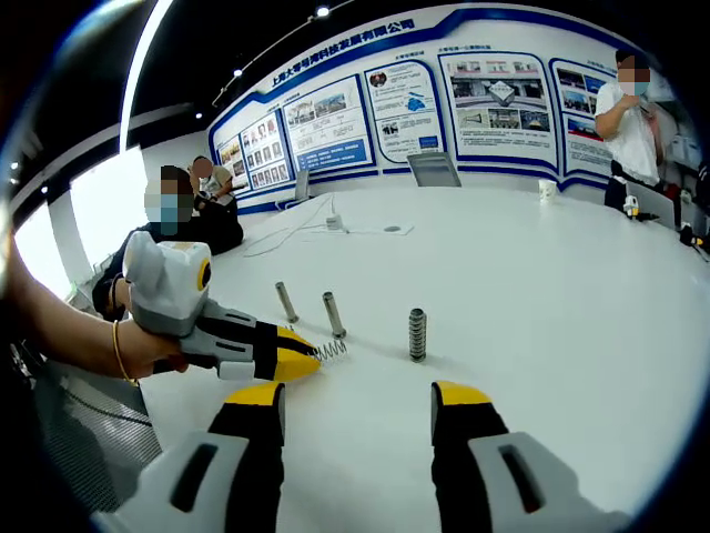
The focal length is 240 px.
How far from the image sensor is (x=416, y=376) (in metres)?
0.20

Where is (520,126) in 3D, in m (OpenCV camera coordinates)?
(1.349, -1.244, 1.298)

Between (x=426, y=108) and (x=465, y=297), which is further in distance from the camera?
(x=426, y=108)

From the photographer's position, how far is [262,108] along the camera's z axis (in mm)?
2498

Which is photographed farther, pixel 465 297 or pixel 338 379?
pixel 465 297

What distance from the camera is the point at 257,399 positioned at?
82 mm

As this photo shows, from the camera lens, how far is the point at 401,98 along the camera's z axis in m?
1.71

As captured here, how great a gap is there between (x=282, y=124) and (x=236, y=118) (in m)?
1.18

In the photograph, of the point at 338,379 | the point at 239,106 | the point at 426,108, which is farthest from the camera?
the point at 239,106

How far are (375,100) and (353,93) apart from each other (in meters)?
0.28

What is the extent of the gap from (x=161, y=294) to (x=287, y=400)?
0.15 metres

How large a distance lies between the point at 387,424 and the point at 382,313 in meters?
0.15

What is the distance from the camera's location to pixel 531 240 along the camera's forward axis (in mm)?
384

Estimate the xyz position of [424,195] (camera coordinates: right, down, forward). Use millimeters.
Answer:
(255, -309, 854)

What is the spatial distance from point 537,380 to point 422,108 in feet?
7.40

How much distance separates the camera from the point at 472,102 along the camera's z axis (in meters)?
1.42

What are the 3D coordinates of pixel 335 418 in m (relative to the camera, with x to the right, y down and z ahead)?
(-0.020, 0.123, 0.173)

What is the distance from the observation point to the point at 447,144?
1.76 meters

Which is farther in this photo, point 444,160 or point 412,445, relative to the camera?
point 444,160

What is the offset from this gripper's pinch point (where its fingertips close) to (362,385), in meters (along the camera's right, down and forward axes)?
(-0.001, 0.041, 0.074)

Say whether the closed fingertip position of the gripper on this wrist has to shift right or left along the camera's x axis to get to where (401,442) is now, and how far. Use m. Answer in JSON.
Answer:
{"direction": "right", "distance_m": 0.028}

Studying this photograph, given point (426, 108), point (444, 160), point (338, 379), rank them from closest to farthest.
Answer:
1. point (338, 379)
2. point (444, 160)
3. point (426, 108)

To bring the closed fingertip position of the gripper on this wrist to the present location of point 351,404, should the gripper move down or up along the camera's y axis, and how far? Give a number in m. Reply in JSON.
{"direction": "down", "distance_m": 0.053}

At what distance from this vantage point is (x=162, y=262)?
0.400ft

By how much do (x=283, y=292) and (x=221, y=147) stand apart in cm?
466.5

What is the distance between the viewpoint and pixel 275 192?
10.666ft

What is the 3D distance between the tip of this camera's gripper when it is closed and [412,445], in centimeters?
7.7
